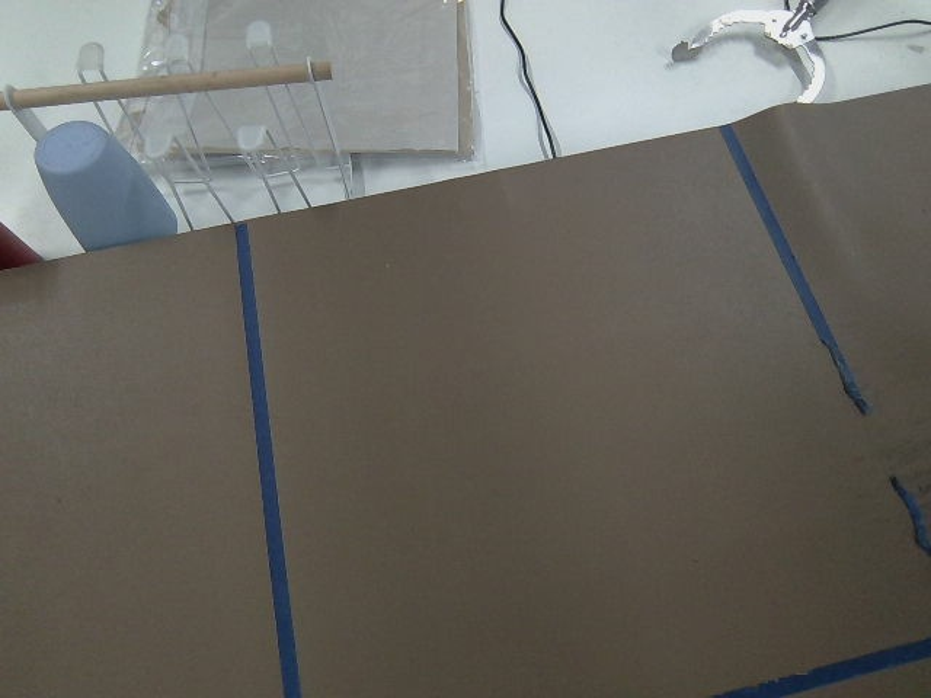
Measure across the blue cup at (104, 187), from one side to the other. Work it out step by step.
Real span ~ 6.9 cm
Edge pixels: (61, 217), (137, 165)
Span in the image = sqrt((137 - 61)**2 + (217 - 165)**2) = 92 px
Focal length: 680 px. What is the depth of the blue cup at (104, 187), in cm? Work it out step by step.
Distance from the camera = focal length * real span / span in the image = 680 * 6.9 / 92 = 51.0 cm
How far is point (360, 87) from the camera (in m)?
0.703
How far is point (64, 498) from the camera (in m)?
0.453
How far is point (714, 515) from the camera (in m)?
0.441
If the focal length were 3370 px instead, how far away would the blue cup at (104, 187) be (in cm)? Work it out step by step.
Distance from the camera = focal length * real span / span in the image = 3370 * 6.9 / 92 = 252.8 cm
